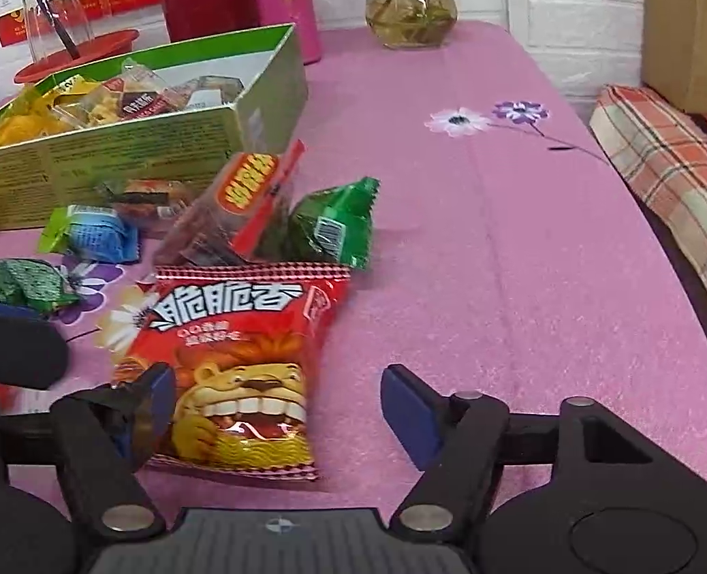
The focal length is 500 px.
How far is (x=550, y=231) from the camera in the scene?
0.825 ft

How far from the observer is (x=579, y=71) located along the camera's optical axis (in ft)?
2.061

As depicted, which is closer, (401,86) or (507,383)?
(507,383)

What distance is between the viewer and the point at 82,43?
560 mm

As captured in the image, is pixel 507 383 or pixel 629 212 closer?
pixel 507 383

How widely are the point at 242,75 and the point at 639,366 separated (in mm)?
400

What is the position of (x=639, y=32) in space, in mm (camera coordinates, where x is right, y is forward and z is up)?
(422, 572, 344)

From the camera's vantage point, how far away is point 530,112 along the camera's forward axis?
361mm

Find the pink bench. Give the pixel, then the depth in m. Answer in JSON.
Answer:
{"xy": [483, 247], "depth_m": 0.248}

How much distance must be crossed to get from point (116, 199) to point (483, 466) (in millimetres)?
263

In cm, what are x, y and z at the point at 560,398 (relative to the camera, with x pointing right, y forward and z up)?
(7.9, 17.8, -4.3)

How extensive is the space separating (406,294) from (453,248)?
0.129ft

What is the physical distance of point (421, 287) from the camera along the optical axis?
23.2 centimetres

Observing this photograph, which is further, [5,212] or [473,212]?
[5,212]

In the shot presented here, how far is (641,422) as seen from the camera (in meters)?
0.163

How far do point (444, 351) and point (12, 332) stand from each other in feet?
0.510

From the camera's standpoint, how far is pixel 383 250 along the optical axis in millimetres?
254

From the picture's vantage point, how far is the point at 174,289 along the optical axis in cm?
20.4
